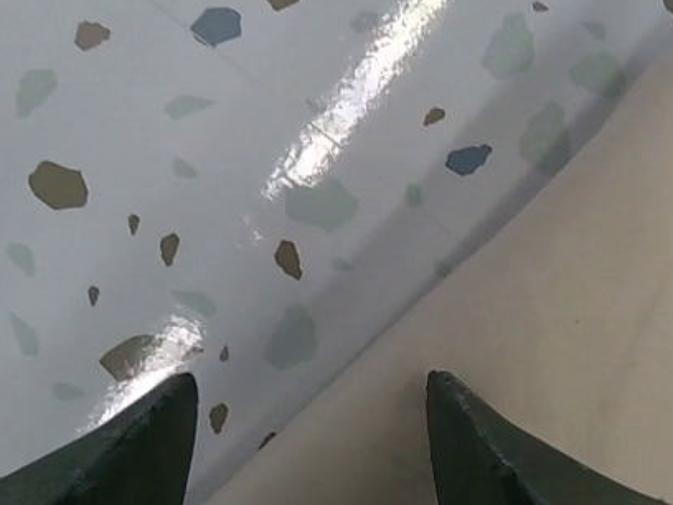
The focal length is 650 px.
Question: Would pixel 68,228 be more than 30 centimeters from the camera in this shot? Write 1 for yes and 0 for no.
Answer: 0

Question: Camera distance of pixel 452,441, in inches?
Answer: Approx. 4.5 inches.

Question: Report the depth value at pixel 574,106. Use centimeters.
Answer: Approx. 21.3 centimeters.

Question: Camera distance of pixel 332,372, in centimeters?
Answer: Approx. 21.4 centimeters.

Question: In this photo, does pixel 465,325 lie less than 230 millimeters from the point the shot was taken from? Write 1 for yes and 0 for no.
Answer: 1

